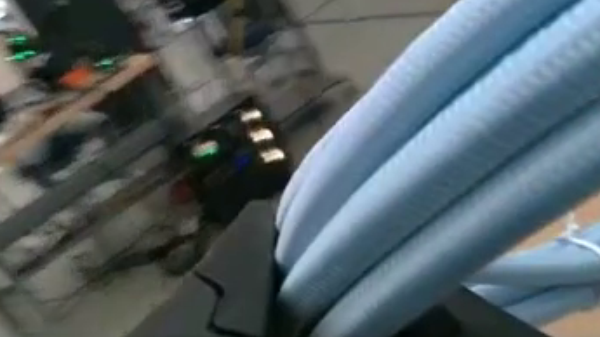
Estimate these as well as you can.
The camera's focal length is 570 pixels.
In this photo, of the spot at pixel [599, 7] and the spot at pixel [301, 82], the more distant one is the spot at pixel [301, 82].
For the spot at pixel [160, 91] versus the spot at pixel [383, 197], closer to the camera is the spot at pixel [383, 197].
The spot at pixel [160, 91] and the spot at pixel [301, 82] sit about 1.0 m from each other.
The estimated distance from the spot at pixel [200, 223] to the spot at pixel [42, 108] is 1.0 m.
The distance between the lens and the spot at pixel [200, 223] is 2.7 m.
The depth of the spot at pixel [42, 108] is 2.8 m.
